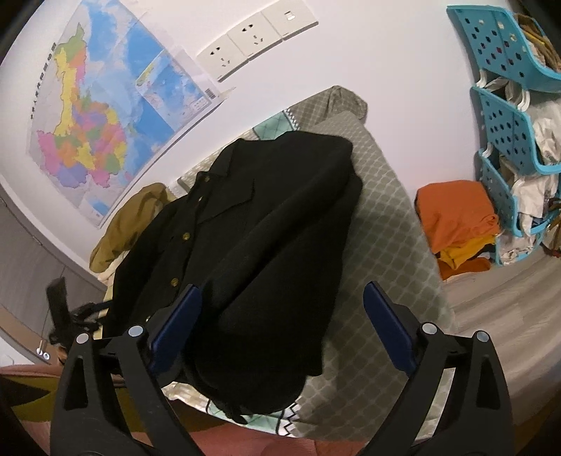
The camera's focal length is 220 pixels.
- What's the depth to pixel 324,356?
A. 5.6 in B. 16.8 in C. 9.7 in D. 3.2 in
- A
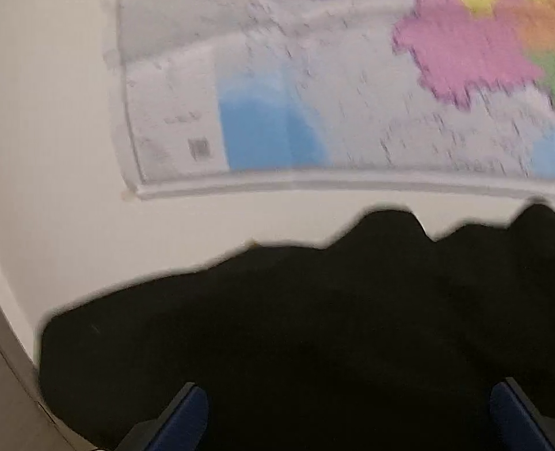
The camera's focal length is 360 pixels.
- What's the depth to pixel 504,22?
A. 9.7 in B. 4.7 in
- A
